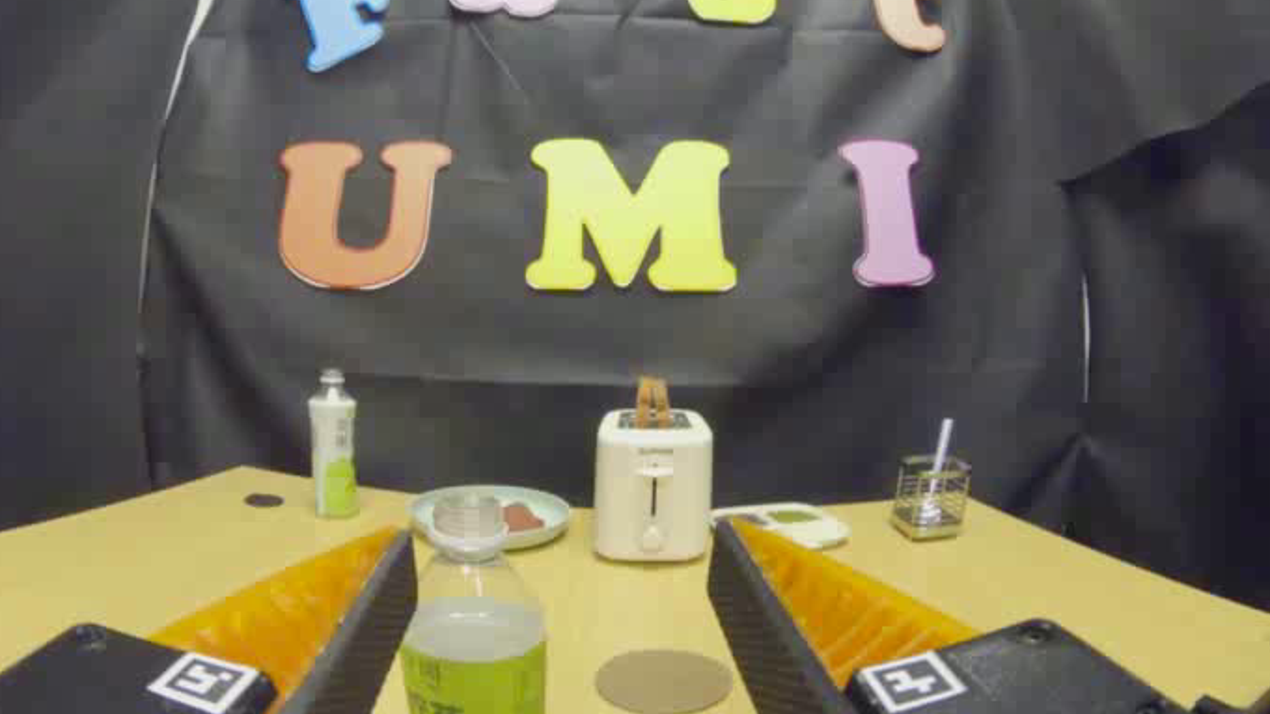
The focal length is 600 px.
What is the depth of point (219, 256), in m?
0.95
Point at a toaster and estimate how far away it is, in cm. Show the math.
Position in the image: (653, 483)
Endpoints: (595, 480), (711, 480)
Apparent size = 711 − 595 = 116 px
True size ≈ 12.2 cm
Depth = focal length × true size / apparent size = 600 × 12.2 / 116 = 63.1 cm
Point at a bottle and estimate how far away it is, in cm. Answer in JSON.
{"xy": [474, 666], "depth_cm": 18.3}
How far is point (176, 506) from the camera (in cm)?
63.1
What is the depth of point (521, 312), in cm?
97.4
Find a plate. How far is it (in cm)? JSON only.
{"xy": [556, 524], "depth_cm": 67.0}
